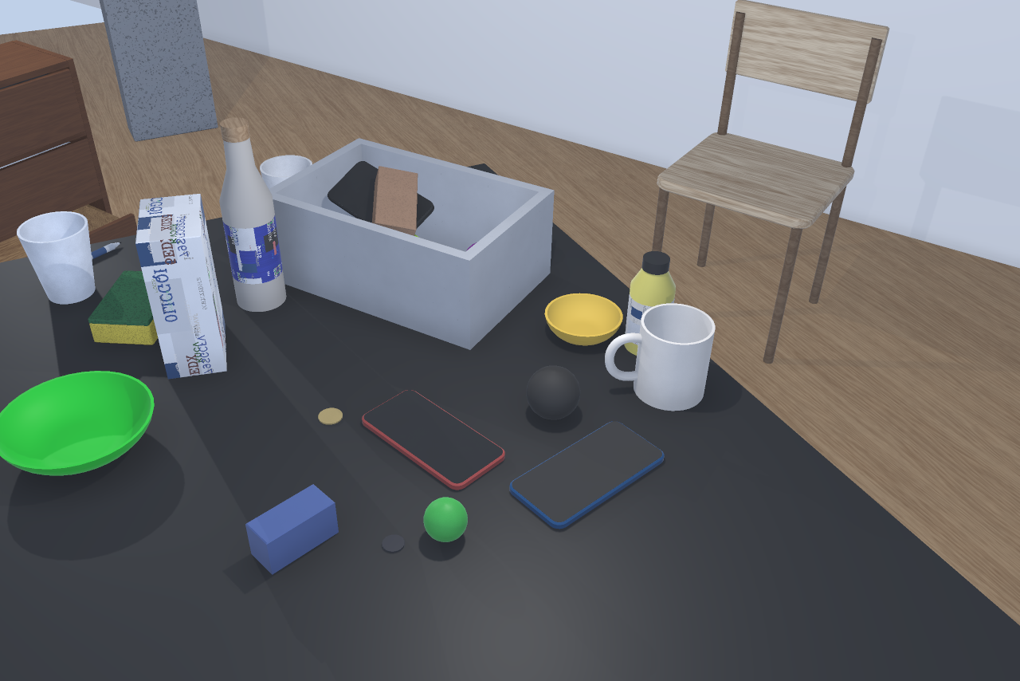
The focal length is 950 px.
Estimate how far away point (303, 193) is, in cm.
119.9
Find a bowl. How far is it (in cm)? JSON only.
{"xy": [583, 318], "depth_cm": 114.7}
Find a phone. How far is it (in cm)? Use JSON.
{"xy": [586, 474], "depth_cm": 92.1}
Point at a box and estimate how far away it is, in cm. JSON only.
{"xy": [395, 199], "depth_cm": 114.4}
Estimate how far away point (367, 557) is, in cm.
84.0
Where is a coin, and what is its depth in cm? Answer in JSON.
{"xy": [330, 416], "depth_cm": 99.3}
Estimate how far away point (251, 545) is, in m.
0.830
